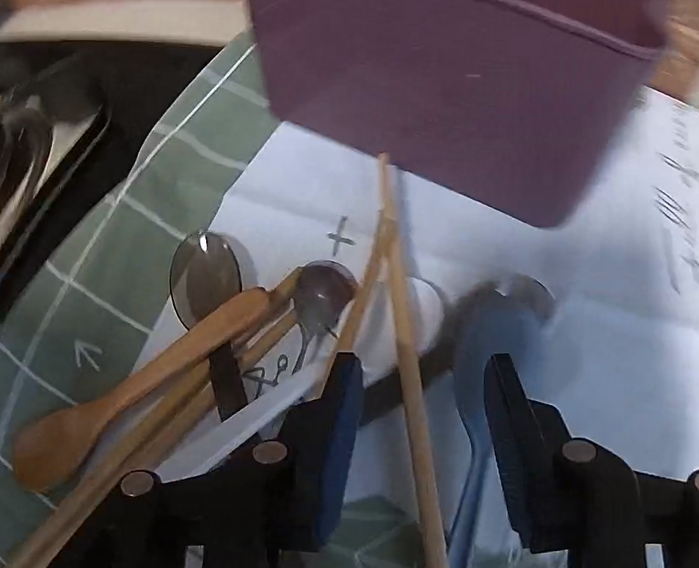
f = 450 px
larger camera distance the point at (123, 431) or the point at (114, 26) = point at (114, 26)
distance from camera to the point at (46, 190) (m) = 0.221
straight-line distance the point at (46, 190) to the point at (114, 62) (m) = 0.134
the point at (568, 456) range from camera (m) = 0.073
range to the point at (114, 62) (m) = 0.288
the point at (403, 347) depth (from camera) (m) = 0.166
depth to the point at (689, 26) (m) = 0.192
